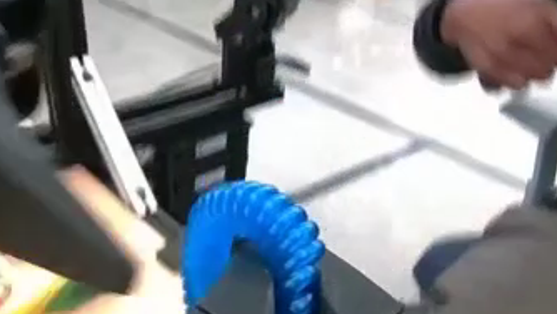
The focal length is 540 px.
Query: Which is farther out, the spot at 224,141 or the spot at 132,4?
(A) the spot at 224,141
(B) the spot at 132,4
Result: (B)
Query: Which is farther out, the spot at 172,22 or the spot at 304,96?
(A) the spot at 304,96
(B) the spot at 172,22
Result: (B)
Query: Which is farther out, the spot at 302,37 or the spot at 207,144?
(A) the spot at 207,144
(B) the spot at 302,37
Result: (B)
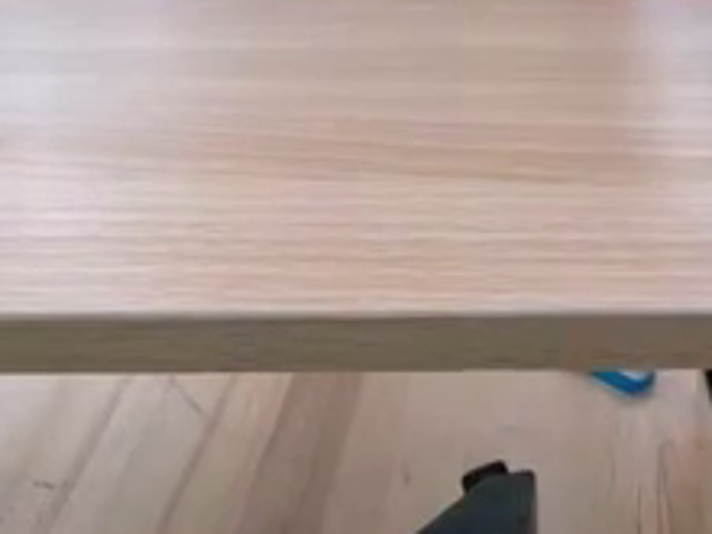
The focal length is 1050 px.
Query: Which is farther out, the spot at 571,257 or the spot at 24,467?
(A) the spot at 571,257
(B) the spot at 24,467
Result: (B)
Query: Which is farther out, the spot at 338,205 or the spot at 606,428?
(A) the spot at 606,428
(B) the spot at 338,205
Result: (A)
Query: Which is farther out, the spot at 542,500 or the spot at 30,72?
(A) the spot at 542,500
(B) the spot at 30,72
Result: (A)
